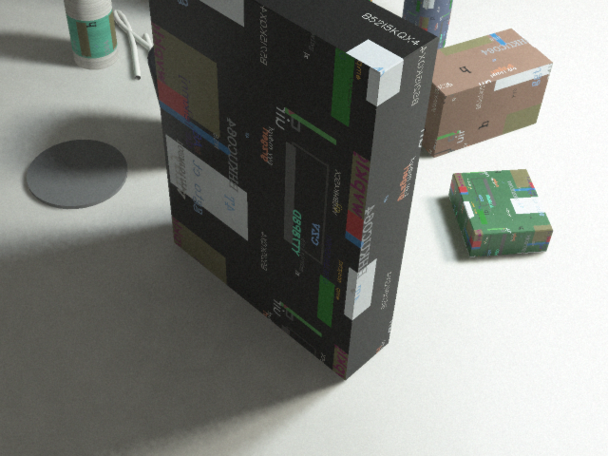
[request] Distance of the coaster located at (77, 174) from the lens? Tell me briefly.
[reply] 0.845 m from the camera.
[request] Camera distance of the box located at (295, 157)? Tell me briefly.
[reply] Close to 0.586 m.
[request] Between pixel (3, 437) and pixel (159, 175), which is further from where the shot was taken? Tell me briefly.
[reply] That's pixel (159, 175).
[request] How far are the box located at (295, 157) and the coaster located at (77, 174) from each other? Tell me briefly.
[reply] 0.333 m or so.
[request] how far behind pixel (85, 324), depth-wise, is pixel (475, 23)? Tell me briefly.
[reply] Approximately 0.328 m.
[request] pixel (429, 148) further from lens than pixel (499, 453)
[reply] yes
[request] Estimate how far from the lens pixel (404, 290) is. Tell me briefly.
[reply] I'd say 0.763 m.
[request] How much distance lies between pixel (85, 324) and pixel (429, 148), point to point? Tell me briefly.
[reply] roughly 0.375 m
